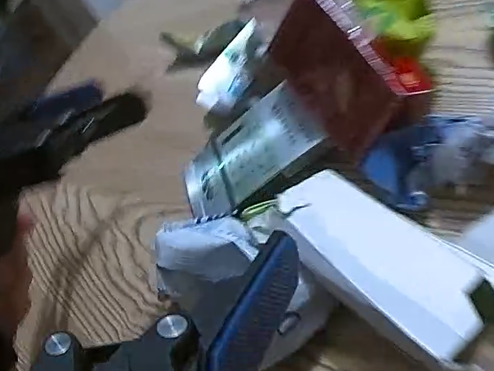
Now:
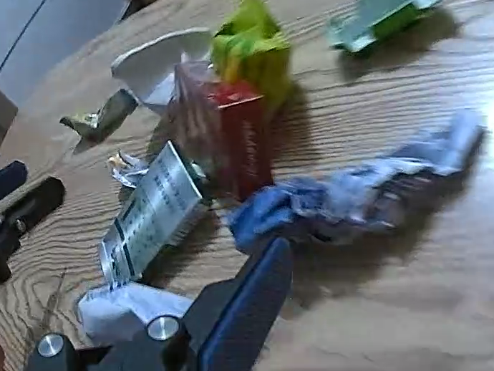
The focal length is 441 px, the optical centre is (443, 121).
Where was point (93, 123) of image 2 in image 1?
[195, 46]
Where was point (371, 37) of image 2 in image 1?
out of view
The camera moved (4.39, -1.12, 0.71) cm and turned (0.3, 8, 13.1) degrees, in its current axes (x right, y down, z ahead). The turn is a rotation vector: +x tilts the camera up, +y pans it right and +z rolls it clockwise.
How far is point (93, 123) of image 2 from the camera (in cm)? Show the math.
Match in image 1: (195, 46)
Lens distortion: too large to triangulate
Estimated depth ≈ 31.2 cm
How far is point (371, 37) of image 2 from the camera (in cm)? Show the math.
Match in image 1: out of view, so can't triangulate
Estimated depth ≈ 26.0 cm
